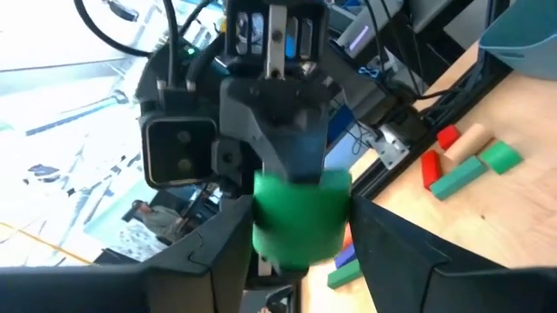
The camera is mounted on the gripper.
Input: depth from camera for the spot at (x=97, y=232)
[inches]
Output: 173.0 inches
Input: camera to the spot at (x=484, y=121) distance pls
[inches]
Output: 16.6 inches
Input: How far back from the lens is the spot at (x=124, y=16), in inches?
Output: 132.6 inches
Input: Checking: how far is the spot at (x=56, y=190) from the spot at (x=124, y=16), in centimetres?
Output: 243.3 centimetres
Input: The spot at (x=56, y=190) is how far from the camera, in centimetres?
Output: 369.4 centimetres
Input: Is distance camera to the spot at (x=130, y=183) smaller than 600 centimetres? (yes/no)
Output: yes
